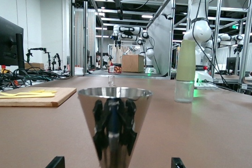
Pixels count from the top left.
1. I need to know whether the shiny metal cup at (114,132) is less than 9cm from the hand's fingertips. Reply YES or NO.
YES
